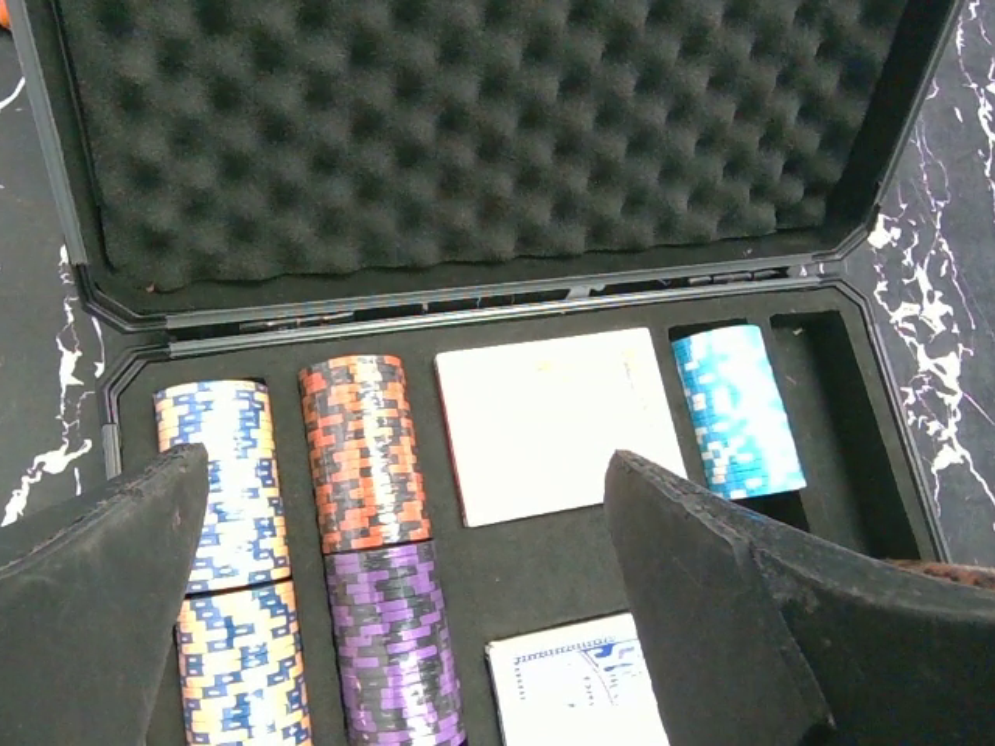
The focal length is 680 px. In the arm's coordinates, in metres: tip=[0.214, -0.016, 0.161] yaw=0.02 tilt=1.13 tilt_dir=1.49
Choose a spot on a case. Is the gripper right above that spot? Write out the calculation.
Case: pixel (739, 263)
Spot straight below the gripper: (356, 489)
Gap right in the picture ≈ 0.168 m
Gap up in the picture ≈ 0.102 m
Picture right, in the arm's axes = (cos(yaw), sin(yaw)) = (cos(0.02), sin(0.02)) = (1.000, 0.020)
Picture up, in the arm's axes = (-sin(yaw), cos(yaw)) = (-0.020, 1.000)
Move = gap right · picture right + gap up · picture up = 0.168 · (1.000, 0.020) + 0.102 · (-0.020, 1.000) = (0.166, 0.105) m
Goal = tip + move = (0.214, -0.016) + (0.166, 0.105) = (0.380, 0.089) m
Length of the move = √(0.166² + 0.105²) = 0.196 m
Lined up (within 0.02 m)? 0.196 ≥ 0.02, so no
